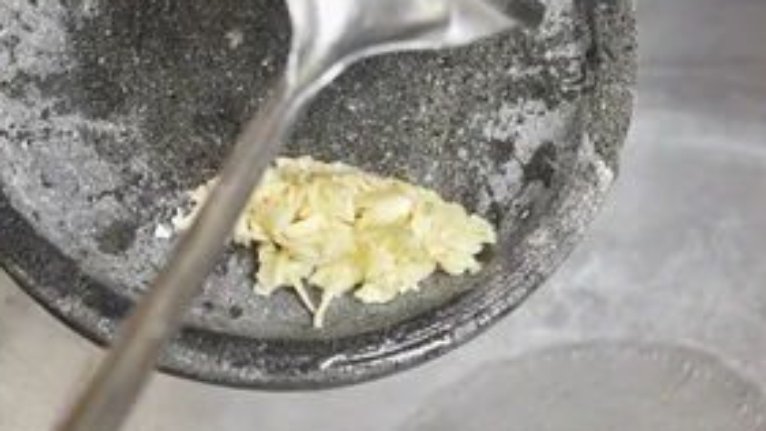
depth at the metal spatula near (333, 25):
74 centimeters.
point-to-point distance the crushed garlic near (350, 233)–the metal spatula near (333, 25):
6 centimeters.
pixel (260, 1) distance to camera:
79 centimeters.
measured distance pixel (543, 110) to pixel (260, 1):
9 centimeters.
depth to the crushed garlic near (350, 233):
76 centimeters.
